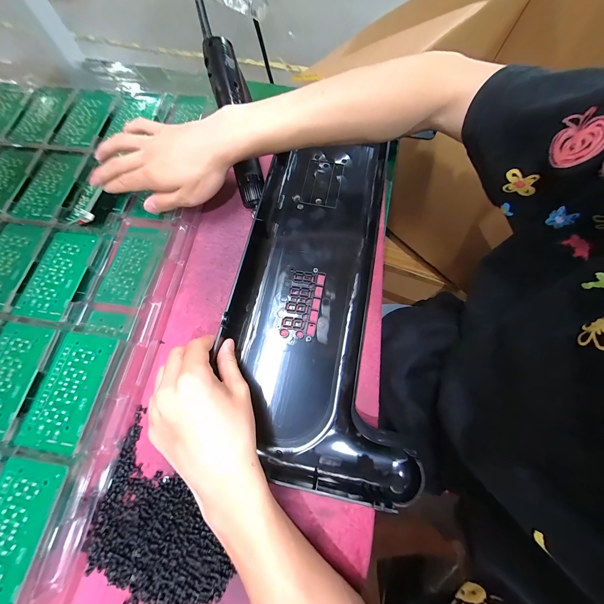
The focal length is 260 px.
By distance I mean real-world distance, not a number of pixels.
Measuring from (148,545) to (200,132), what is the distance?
1.264 feet

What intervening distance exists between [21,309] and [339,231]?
14.54 inches

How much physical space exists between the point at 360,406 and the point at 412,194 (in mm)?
430

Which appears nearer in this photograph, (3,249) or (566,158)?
(566,158)

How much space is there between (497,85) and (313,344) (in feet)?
0.933

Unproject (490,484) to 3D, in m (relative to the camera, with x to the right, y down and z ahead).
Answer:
(0.167, 0.162, 0.232)

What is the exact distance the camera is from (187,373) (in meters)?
0.194

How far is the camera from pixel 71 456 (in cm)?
23.5

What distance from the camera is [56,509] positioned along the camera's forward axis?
0.225m

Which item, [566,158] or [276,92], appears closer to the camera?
[566,158]

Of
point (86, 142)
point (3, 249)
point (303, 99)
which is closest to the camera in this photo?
point (303, 99)

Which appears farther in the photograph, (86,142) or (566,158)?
(86,142)

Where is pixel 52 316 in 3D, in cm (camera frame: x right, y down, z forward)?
(-26.6, 1.6, 28.0)

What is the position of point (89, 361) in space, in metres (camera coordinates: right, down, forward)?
(-0.215, 0.060, 0.265)

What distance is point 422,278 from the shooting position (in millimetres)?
618

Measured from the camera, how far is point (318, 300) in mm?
308

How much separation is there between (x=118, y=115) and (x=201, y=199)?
225 millimetres

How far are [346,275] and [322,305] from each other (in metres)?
0.049

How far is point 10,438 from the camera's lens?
24.1 cm

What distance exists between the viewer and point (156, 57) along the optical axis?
62.09 inches

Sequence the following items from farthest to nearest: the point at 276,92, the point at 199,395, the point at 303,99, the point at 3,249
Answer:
1. the point at 276,92
2. the point at 3,249
3. the point at 303,99
4. the point at 199,395

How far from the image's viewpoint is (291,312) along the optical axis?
302mm

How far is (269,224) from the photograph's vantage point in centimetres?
33.8
